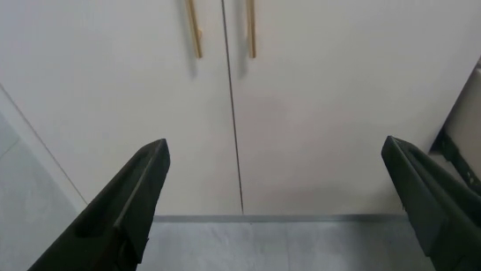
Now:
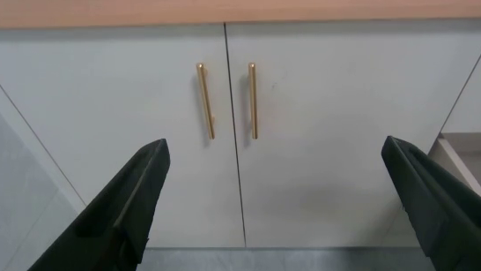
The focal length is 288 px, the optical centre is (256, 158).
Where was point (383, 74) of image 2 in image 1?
out of view
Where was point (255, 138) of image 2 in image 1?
[252, 57]
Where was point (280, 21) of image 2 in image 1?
out of view
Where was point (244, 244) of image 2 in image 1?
[241, 212]
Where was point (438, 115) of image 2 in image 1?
[480, 25]
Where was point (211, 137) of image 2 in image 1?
[198, 56]
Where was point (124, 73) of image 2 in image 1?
out of view
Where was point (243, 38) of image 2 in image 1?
out of view
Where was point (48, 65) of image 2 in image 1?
out of view
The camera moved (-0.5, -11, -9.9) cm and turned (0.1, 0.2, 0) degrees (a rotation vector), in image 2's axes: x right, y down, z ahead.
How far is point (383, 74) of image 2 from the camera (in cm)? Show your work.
Match in image 1: out of view, so can't triangulate
Depth ~ 44.5 cm
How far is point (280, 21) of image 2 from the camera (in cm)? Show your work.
Match in image 1: out of view, so can't triangulate
Depth ~ 38.2 cm
